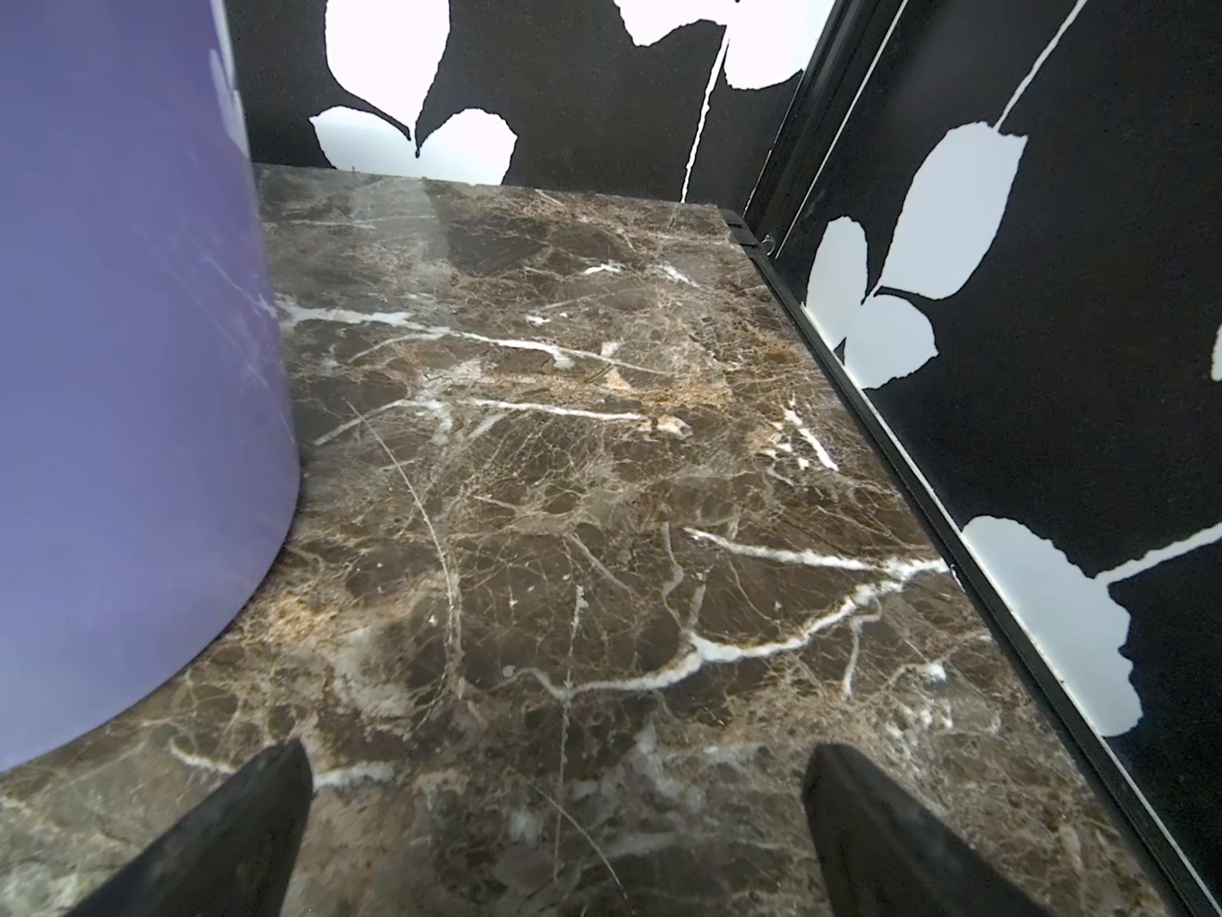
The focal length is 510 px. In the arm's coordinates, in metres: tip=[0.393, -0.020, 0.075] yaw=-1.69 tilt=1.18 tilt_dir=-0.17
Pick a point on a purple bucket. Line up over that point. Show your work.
Purple bucket: at (62, 456)
Going straight down, the gripper lands at: (524, 828)
Gap right in the picture ≈ -0.094 m
Gap up in the picture ≈ 0.038 m
Picture right, in the arm's axes = (cos(yaw), sin(yaw)) = (cos(-1.69), sin(-1.69)) = (-0.119, -0.993)
Picture up, in the arm's axes = (-sin(yaw), cos(yaw)) = (0.993, -0.119)
Move = gap right × picture right + gap up × picture up = -0.094 × (-0.119, -0.993) + 0.038 × (0.993, -0.119) = (0.049, 0.089) m
New position = tip + move = (0.393, -0.020) + (0.049, 0.089) = (0.442, 0.069) m
Distance to move = √(0.049² + 0.089²) = 0.102 m
Lined up already (within 0.02 m)? 0.102 ≥ 0.02, so no
